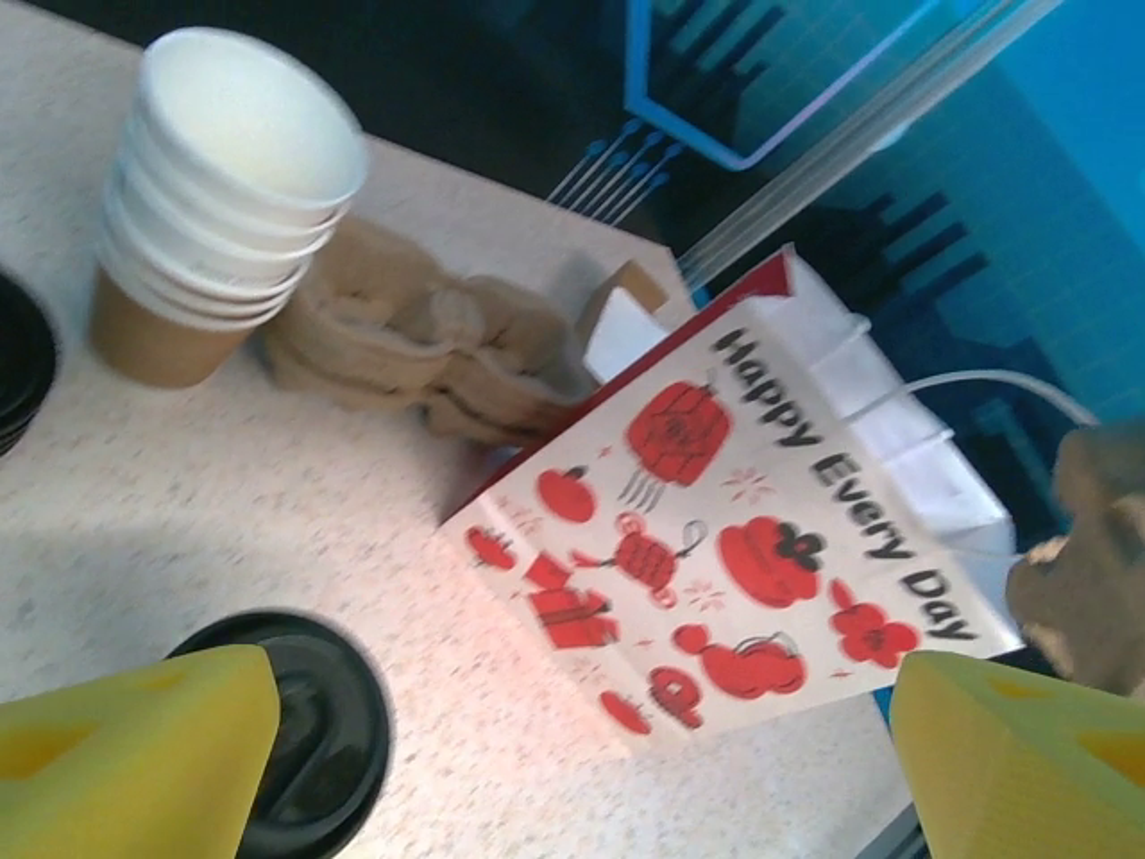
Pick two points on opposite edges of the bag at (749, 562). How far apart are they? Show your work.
Real size ~ 27.9 cm
Edge pixels: (585, 692), (935, 418)
Size in pixels = sqrt((935 - 585)**2 + (692 - 418)**2) = 444 px
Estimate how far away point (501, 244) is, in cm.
68.5
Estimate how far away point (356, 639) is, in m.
0.39
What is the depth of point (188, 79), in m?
0.27
